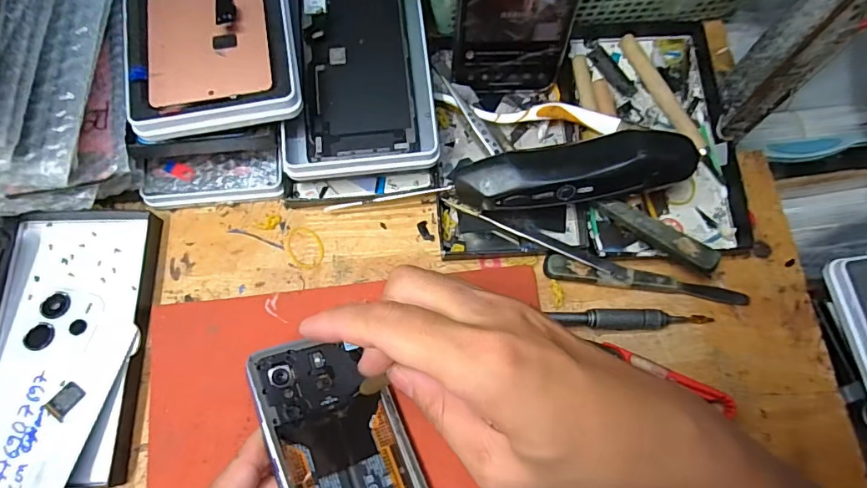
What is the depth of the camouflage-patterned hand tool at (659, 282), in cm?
30.7
